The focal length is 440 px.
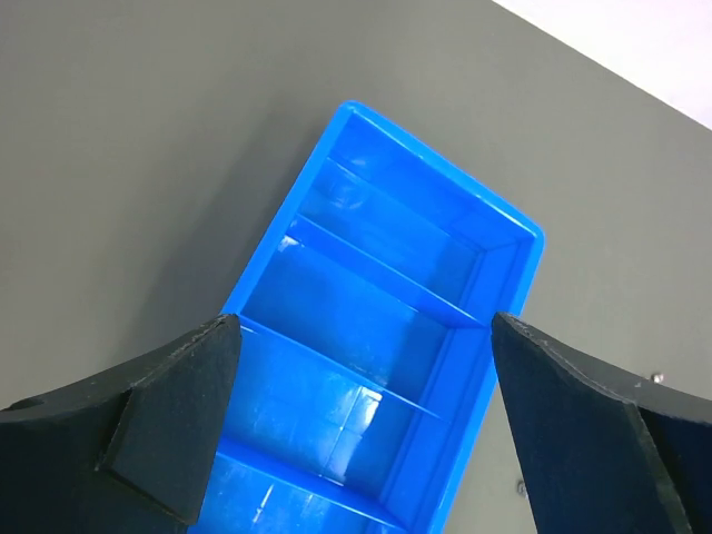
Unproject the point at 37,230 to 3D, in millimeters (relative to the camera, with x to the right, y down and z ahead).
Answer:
(-232, -26, 308)

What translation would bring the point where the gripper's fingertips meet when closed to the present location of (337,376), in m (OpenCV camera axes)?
(-0.021, 0.072, 0.214)

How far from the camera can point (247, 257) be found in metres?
0.36

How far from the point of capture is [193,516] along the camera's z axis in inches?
4.37

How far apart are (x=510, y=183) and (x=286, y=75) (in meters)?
0.25

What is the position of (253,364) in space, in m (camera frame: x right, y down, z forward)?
(-0.085, 0.076, 0.341)

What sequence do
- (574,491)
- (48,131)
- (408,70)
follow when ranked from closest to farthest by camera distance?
1. (574,491)
2. (48,131)
3. (408,70)

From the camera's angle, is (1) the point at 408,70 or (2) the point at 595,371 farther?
(1) the point at 408,70

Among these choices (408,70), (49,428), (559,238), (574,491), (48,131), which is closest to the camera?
(49,428)

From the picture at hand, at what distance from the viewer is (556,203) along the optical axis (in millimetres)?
481

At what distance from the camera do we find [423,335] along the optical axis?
0.40 metres

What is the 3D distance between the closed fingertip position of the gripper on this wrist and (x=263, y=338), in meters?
0.22

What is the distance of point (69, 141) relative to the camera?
323 mm

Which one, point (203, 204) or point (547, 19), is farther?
point (547, 19)

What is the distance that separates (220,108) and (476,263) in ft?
0.89

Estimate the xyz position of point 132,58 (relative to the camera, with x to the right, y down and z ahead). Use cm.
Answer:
(-18.5, -16.9, 34.7)

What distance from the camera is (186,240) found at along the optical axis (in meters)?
0.34

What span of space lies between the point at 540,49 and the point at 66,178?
50.4 cm

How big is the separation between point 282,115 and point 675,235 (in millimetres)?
503

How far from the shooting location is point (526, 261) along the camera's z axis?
1.152 feet

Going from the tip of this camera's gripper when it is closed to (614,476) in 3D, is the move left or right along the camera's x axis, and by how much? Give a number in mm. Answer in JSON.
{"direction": "right", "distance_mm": 43}

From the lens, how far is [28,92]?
0.32 m

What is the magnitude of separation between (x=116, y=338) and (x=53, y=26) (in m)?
0.24

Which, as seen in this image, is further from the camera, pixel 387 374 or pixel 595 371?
pixel 387 374

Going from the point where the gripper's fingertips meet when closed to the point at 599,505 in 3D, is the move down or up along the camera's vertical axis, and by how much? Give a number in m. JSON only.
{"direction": "down", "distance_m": 0.025}

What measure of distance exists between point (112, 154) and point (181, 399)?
0.30m

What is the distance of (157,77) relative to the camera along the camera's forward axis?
351 millimetres
